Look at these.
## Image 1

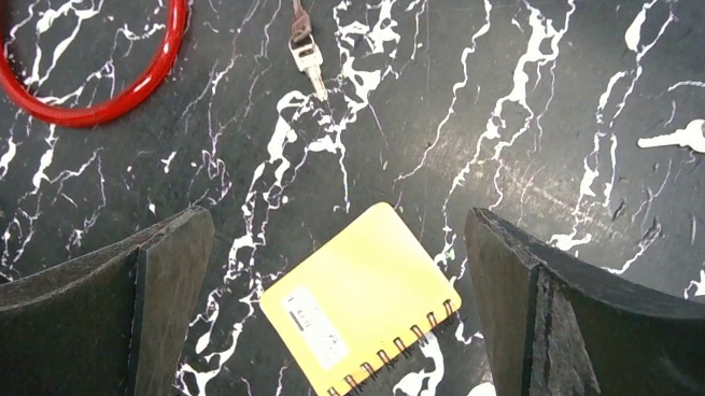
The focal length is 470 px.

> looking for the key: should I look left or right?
right
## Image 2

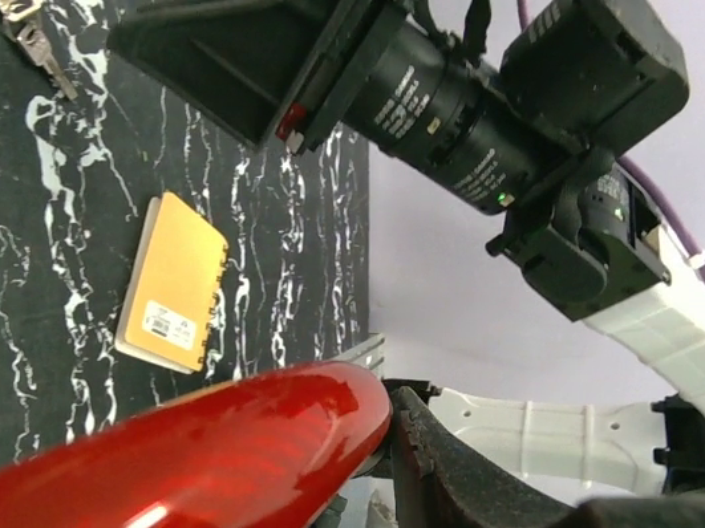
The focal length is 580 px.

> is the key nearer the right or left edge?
left
